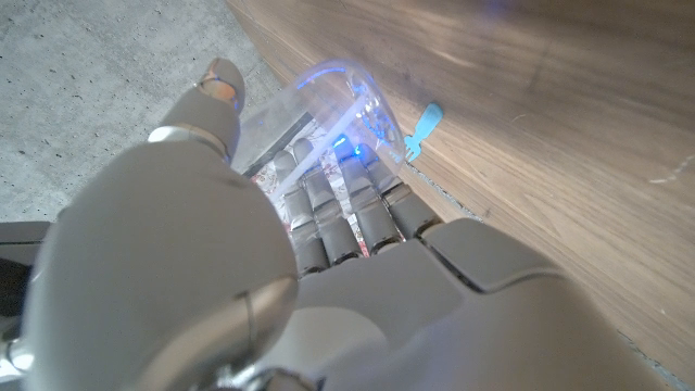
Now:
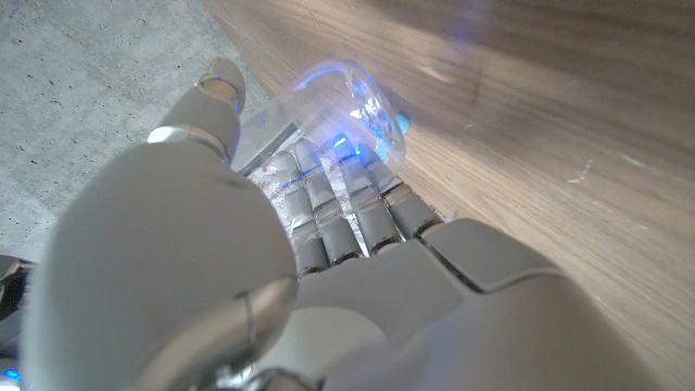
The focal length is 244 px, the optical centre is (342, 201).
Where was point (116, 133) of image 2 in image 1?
[135, 126]
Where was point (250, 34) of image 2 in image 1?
[266, 22]
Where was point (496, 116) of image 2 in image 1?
[560, 105]
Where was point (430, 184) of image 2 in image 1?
[460, 179]
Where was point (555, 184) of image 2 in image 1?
[629, 183]
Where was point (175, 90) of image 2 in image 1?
[190, 83]
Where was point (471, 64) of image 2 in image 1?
[535, 44]
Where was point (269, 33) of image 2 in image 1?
[287, 20]
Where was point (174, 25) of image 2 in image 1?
[188, 16]
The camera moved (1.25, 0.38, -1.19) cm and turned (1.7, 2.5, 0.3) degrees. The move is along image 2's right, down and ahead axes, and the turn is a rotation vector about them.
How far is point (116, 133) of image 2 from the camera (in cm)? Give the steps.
Same point in image 1: (135, 126)
Lens distortion: small
Corrected for the turn = (135, 126) rotated by (-1.7, -2.5, -0.3) degrees = (118, 132)
Parallax in x = 118 - 116 = 2 px, too small to triangulate
Depth by eye: about 66.8 cm
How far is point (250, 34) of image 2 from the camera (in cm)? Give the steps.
Same point in image 1: (266, 22)
Lens distortion: small, but non-square pixels can throw off triangulation
Depth by eye: about 44.0 cm
